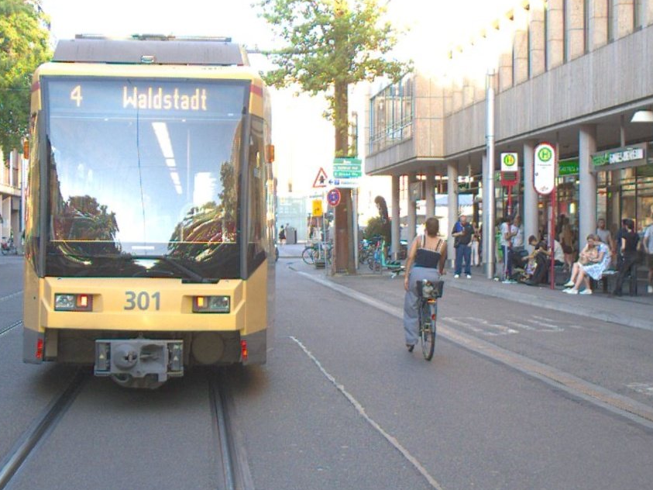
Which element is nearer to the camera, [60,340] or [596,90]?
[60,340]

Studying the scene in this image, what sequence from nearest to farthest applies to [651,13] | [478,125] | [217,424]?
[217,424]
[651,13]
[478,125]

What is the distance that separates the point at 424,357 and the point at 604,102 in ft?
45.8

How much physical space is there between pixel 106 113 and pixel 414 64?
1279 inches

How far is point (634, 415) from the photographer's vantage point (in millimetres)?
11430

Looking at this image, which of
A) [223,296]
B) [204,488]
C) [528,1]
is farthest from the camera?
[528,1]

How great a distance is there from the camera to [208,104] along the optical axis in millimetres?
11370

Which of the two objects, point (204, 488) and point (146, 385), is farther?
point (146, 385)

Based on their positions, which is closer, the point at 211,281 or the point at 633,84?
the point at 211,281

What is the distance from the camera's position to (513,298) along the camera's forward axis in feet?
93.0

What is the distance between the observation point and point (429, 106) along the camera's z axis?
46003 millimetres

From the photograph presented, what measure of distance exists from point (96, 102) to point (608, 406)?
216 inches

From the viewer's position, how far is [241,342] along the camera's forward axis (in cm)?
1179

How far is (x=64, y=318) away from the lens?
10.5 m

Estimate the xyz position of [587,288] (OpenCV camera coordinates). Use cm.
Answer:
(591, 92, 2875)

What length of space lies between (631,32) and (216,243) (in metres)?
18.3

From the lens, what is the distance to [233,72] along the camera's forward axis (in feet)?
37.3

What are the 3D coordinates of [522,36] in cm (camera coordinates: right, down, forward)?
(553, -564, 3569)

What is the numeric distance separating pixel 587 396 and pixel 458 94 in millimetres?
32181

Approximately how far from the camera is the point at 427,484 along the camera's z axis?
7.83 m

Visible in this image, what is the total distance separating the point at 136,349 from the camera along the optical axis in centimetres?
1025

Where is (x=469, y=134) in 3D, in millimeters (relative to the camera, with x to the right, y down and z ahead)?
(4741, -3511, 42008)

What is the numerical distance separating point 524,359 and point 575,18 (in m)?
16.2
